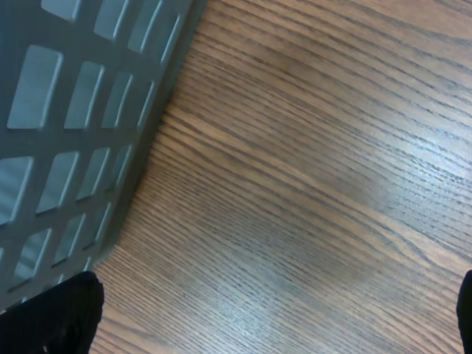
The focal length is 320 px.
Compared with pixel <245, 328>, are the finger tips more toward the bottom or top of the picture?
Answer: Top.
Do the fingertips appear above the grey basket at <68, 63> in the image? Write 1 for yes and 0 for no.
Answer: 0.
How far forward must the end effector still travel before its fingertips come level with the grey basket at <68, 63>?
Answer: 6 centimeters.
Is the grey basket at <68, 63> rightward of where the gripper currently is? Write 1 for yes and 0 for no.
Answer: 0
